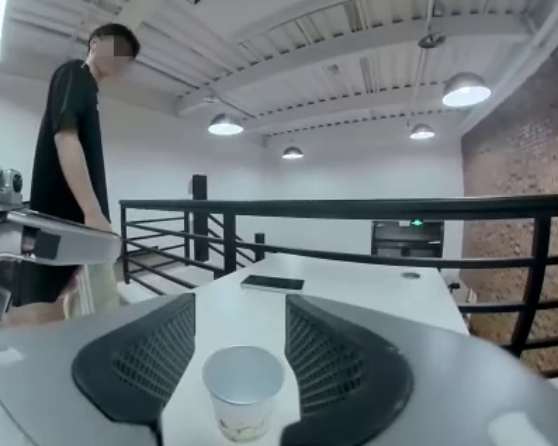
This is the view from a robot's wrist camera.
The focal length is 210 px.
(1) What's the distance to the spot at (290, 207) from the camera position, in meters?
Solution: 0.982 m.
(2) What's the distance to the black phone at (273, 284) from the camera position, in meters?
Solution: 0.566 m.
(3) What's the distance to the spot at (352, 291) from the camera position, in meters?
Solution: 0.543 m.
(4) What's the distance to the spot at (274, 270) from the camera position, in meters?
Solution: 0.698 m.
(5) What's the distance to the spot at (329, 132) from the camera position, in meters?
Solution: 5.781 m.
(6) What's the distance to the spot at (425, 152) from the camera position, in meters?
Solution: 4.856 m.
